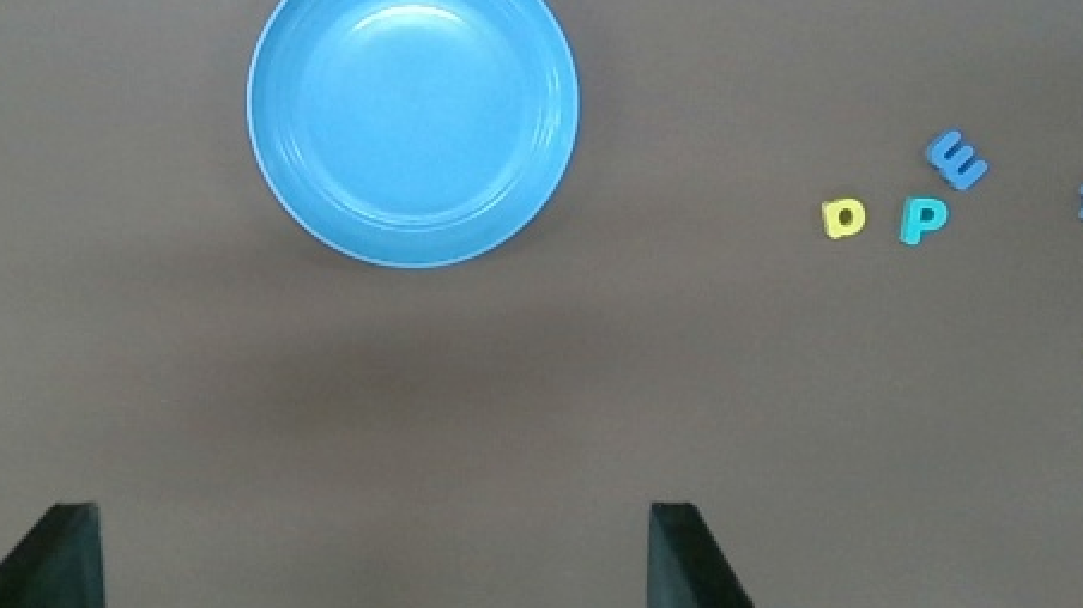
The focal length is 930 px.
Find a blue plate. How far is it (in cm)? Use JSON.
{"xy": [410, 80], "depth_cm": 56.6}
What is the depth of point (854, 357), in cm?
61.5
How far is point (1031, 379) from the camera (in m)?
0.622
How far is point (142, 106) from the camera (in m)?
0.571
